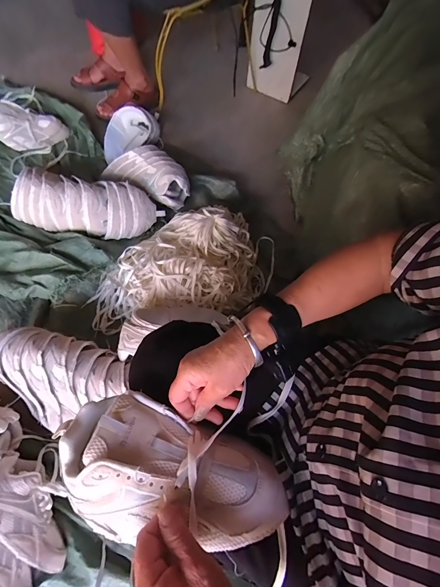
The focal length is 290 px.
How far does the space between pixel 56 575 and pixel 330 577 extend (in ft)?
1.95

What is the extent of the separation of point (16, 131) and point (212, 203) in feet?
2.49

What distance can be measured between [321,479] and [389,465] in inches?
4.16

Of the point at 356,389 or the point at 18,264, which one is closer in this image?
the point at 356,389

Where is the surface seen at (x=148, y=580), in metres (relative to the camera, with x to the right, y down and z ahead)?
(-0.059, 0.236, 0.243)

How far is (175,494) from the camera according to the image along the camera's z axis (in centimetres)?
30.0

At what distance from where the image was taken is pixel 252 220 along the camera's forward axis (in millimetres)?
1130

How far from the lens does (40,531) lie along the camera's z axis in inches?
22.61

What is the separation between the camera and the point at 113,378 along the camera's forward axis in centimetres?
64.8

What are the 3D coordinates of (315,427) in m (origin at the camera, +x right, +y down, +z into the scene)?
(0.101, 0.141, 0.310)

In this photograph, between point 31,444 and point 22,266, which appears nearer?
point 31,444

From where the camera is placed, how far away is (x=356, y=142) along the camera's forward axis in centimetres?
59.3

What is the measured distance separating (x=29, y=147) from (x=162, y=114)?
683 mm

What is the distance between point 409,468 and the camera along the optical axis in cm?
20.2

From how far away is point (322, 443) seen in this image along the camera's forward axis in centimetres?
29.2

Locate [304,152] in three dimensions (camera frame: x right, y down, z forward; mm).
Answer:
(225, -376, 786)

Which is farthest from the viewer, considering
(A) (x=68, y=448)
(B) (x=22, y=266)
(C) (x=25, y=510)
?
(B) (x=22, y=266)

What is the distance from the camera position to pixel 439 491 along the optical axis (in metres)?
0.19

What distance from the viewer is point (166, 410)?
0.34 metres

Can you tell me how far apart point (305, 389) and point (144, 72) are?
131.7 cm

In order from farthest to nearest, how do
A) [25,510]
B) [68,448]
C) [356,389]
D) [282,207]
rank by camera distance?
1. [282,207]
2. [25,510]
3. [68,448]
4. [356,389]

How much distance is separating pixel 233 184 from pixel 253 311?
0.79 meters

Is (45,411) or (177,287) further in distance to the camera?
(177,287)
